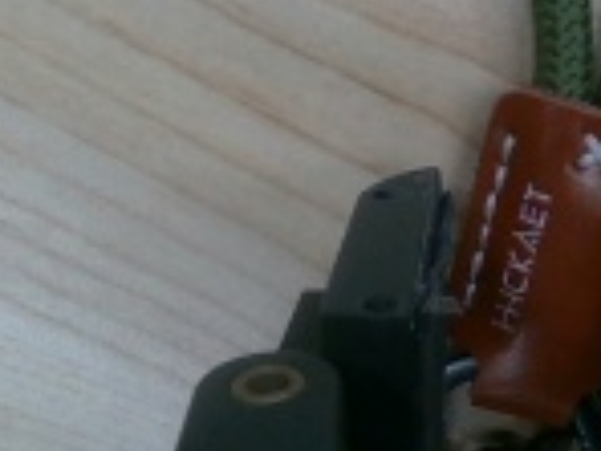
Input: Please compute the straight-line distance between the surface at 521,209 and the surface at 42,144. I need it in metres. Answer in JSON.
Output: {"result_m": 0.066}
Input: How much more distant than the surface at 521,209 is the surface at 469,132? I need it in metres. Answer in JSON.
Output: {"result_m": 0.027}
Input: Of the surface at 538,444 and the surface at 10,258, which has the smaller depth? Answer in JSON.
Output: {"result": "surface at 538,444"}
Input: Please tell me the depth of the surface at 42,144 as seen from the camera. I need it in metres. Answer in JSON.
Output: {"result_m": 0.122}
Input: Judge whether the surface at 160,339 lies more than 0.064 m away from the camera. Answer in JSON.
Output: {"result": true}
